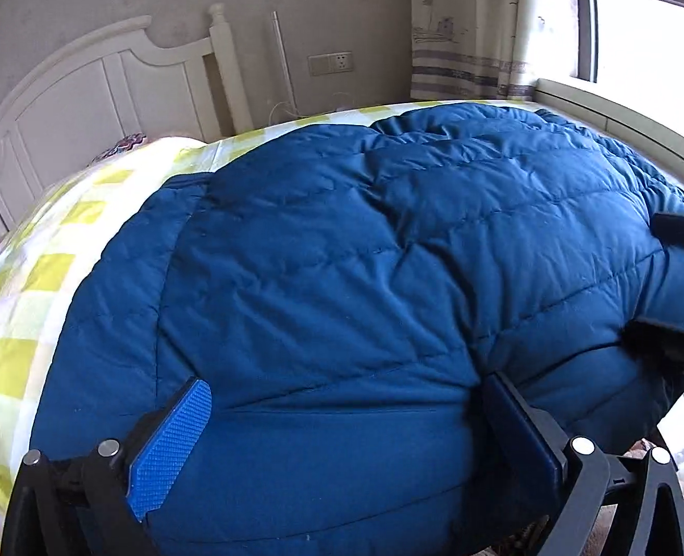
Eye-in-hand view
Q: What distance is pixel [492, 324] from the camera at, in cm? Round it. Format: JSON
A: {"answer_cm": 11}
Q: What distance is pixel [444, 96] from the camera at, in cm? Round it. Format: JSON
A: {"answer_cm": 93}
Q: What distance is pixel [404, 75] from the camera at, in cm? Round it. Format: JSON
A: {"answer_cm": 116}
